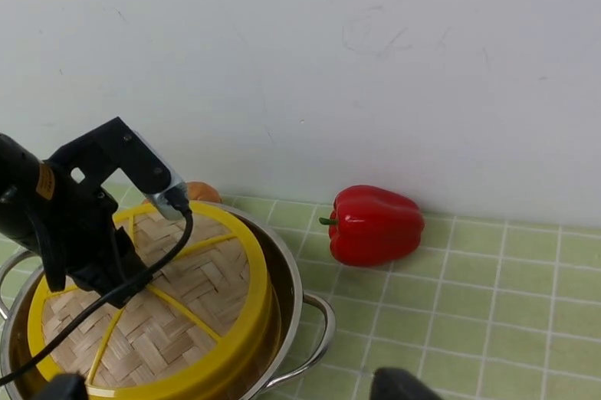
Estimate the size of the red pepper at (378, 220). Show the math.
True size ≈ 8.9 cm
Edge pixels: (330, 237), (418, 208)
Size in pixels = √((418 - 330)² + (237 - 208)²) = 93 px
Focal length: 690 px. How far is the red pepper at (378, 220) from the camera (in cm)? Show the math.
Depth = focal length · true size / size in pixels = 690 · 8.9 / 93 = 66.0 cm
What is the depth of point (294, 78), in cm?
66.7
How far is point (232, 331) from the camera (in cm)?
56.4
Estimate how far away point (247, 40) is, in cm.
65.5
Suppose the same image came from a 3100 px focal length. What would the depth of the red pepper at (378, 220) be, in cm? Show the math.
Depth = focal length · true size / size in pixels = 3100 · 8.9 / 93 = 296.7 cm
